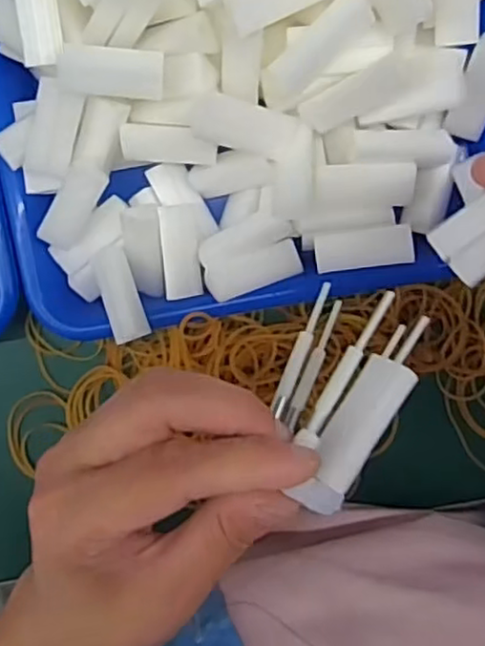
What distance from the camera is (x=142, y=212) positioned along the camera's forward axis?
311 mm

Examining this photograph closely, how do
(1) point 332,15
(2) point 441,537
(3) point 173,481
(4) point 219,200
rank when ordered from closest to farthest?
(3) point 173,481, (1) point 332,15, (2) point 441,537, (4) point 219,200

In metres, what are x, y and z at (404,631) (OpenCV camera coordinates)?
(0.061, 0.116, 0.261)

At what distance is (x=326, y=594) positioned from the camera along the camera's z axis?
0.279m

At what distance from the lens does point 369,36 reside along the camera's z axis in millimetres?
271

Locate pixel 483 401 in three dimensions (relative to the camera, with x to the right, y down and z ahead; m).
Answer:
(0.123, 0.040, 0.348)

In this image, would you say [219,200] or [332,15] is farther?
[219,200]

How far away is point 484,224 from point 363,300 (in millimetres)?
124

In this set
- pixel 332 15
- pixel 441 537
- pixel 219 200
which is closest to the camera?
pixel 332 15

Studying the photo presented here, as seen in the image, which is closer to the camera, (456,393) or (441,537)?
(441,537)

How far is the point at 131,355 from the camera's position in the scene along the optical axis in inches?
13.88

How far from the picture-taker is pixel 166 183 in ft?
1.062

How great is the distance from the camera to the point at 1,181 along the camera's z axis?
1.048ft

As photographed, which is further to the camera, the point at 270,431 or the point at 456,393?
the point at 456,393

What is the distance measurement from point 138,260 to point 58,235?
41 mm

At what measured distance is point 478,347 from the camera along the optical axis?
339 millimetres

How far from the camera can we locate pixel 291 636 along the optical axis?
0.868ft

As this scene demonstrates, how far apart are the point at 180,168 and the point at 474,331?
0.168m

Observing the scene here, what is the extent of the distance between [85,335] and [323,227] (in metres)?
0.130

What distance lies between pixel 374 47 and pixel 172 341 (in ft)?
0.540

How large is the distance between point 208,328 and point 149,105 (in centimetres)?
11.2

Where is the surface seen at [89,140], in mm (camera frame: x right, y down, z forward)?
(-72, -86, 303)

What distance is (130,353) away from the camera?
0.354m
